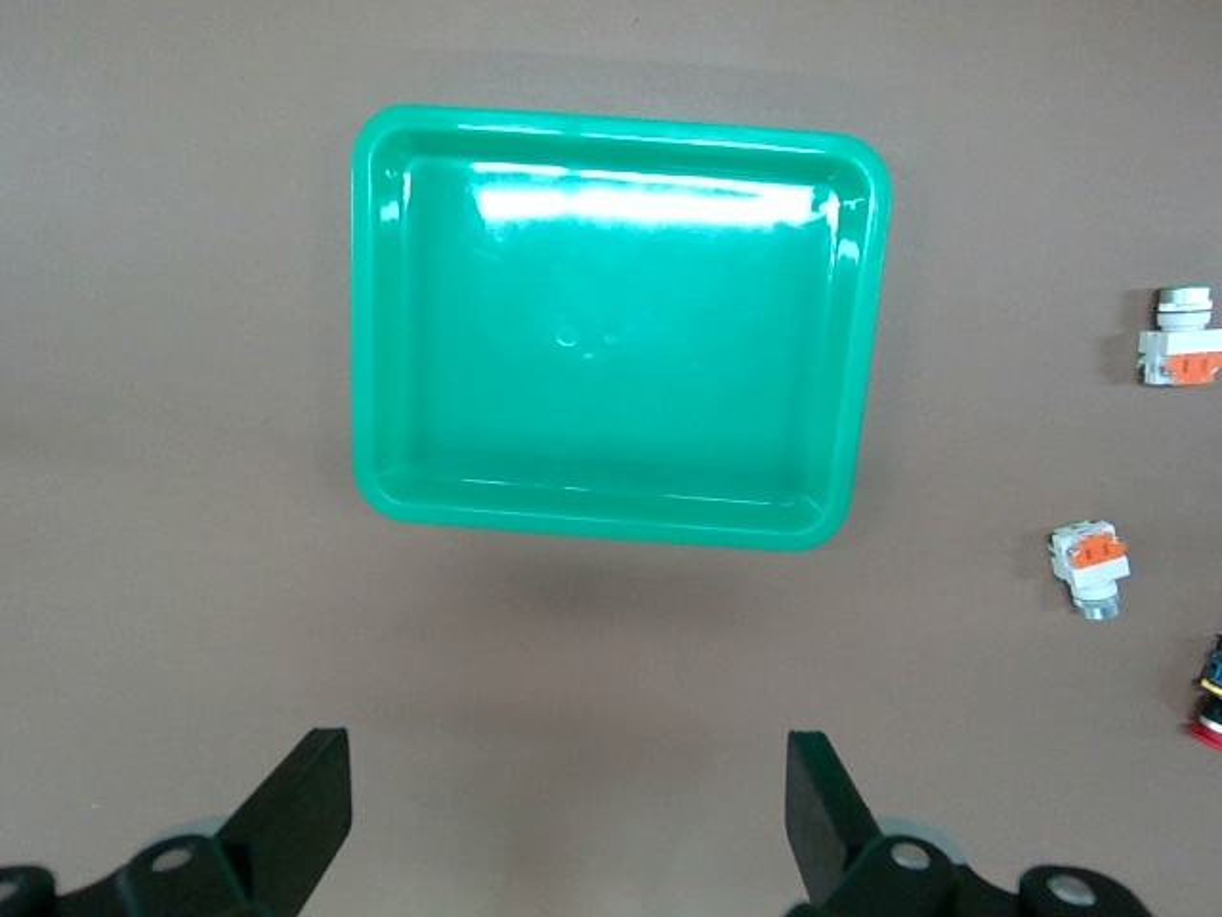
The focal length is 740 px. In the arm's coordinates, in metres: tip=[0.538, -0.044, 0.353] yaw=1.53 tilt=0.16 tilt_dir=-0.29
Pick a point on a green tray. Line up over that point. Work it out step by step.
Green tray: pixel (613, 314)
Going straight down, the gripper lands at: (621, 432)
Gap right in the image ≈ -0.003 m
Gap up in the image ≈ 0.080 m
Image right, in the arm's axes = (cos(yaw), sin(yaw)) = (cos(1.53), sin(1.53)) = (0.041, 0.999)
Image up, in the arm's axes = (-sin(yaw), cos(yaw)) = (-0.999, 0.041)
Move = gap right · image right + gap up · image up = -0.003 · (0.041, 0.999) + 0.080 · (-0.999, 0.041) = (-0.080, 0.000) m
Goal = tip + move = (0.538, -0.044) + (-0.080, 0.000) = (0.458, -0.044) m
Distance to move = √((-0.080)² + 0.000²) = 0.080 m
Lined up to begin with (within 0.02 m)? 0.080 ≥ 0.02, so no
